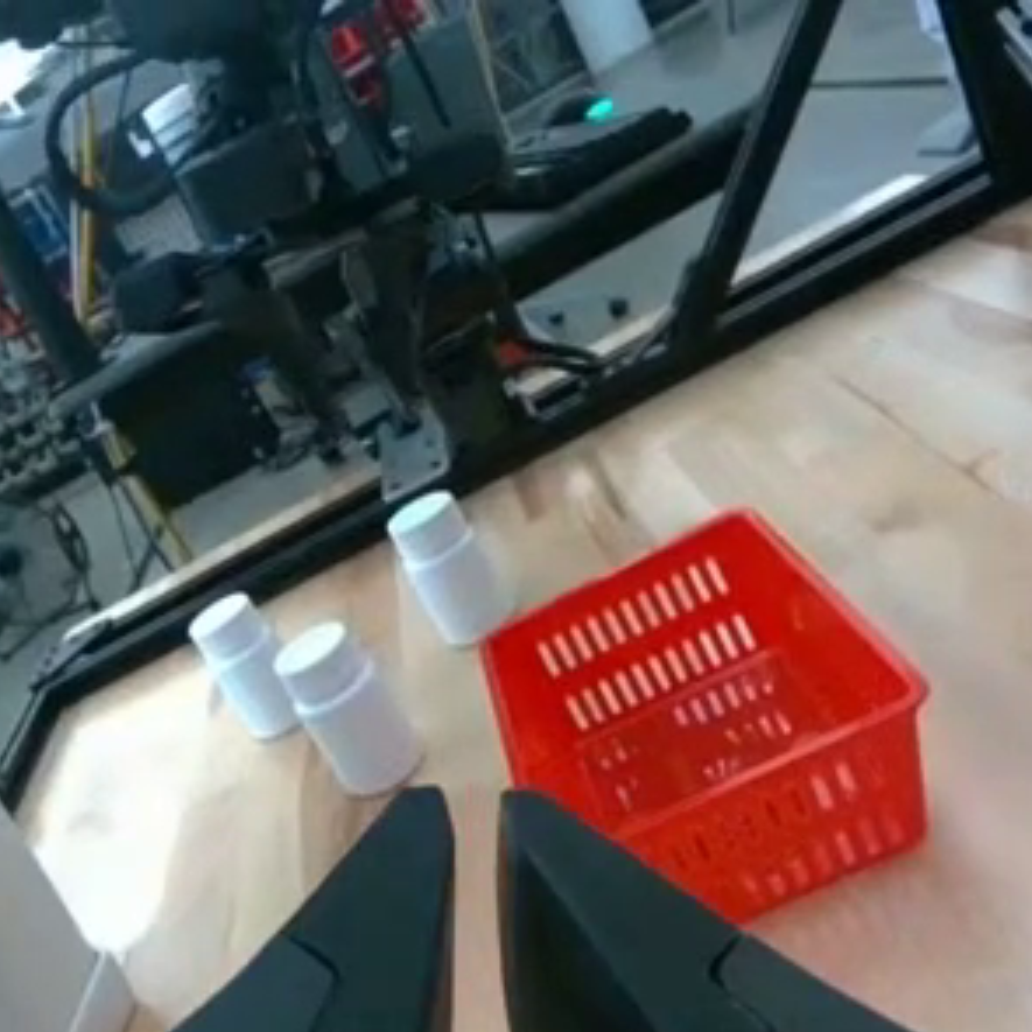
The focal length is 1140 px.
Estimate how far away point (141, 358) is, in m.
1.17
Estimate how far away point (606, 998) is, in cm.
7.0
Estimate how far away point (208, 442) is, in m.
1.25
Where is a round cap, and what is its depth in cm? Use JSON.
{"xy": [425, 522], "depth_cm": 55.6}
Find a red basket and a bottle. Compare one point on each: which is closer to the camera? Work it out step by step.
Red basket: pixel (704, 697), depth ≈ 43.9 cm
Bottle: pixel (341, 694), depth ≈ 49.0 cm
Depths: 43.9 < 49.0
Closer to the camera: red basket
